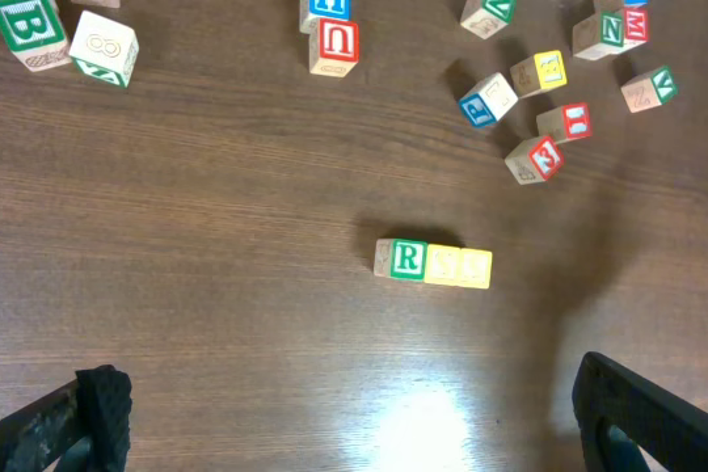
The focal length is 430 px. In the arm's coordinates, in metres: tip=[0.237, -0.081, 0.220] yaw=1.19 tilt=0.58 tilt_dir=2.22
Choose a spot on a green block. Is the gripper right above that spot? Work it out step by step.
Green block: pixel (409, 249)
Where the gripper would land: (238, 291)
Error right in the image ≈ 0.125 m
Error up in the image ≈ 0.032 m
Image right, in the arm's axes = (cos(yaw), sin(yaw)) = (cos(1.19), sin(1.19)) = (0.372, 0.928)
Image up, in the arm's axes = (-sin(yaw), cos(yaw)) = (-0.928, 0.372)
Move = error right · image right + error up · image up = 0.125 · (0.372, 0.928) + 0.032 · (-0.928, 0.372) = (0.017, 0.128) m
Goal = tip + move = (0.237, -0.081) + (0.017, 0.128) = (0.254, 0.047) m
Distance to move = √(0.017² + 0.128²) = 0.129 m
Lined up (within 0.02 m)? 0.129 ≥ 0.02, so no
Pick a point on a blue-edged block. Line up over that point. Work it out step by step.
Blue-edged block: pixel (473, 106)
Where the gripper would land: (238, 291)
Error right in the image ≈ 0.193 m
Error up in the image ≈ 0.154 m
Image right, in the arm's axes = (cos(yaw), sin(yaw)) = (cos(1.19), sin(1.19)) = (0.372, 0.928)
Image up, in the arm's axes = (-sin(yaw), cos(yaw)) = (-0.928, 0.372)
Move = error right · image right + error up · image up = 0.193 · (0.372, 0.928) + 0.154 · (-0.928, 0.372) = (-0.071, 0.236) m
Goal = tip + move = (0.237, -0.081) + (-0.071, 0.236) = (0.166, 0.155) m
Distance to move = √((-0.071)² + 0.236²) = 0.246 m
Lined up before moving (within 0.02 m)? 0.246 ≥ 0.02, so no
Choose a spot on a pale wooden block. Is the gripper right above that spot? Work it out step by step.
Pale wooden block: pixel (333, 39)
Where the gripper would land: (238, 291)
Error right in the image ≈ 0.061 m
Error up in the image ≈ 0.183 m
Image right, in the arm's axes = (cos(yaw), sin(yaw)) = (cos(1.19), sin(1.19)) = (0.372, 0.928)
Image up, in the arm's axes = (-sin(yaw), cos(yaw)) = (-0.928, 0.372)
Move = error right · image right + error up · image up = 0.061 · (0.372, 0.928) + 0.183 · (-0.928, 0.372) = (-0.147, 0.125) m
Goal = tip + move = (0.237, -0.081) + (-0.147, 0.125) = (0.090, 0.044) m
Distance to move = √((-0.147)² + 0.125²) = 0.193 m
Lined up (within 0.02 m)? 0.193 ≥ 0.02, so no
